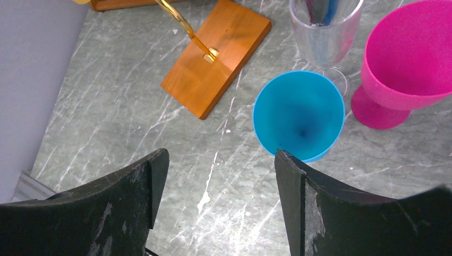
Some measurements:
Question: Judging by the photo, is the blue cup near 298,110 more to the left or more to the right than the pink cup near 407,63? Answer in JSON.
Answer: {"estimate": "left"}

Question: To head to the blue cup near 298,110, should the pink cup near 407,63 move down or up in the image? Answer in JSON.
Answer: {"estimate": "down"}

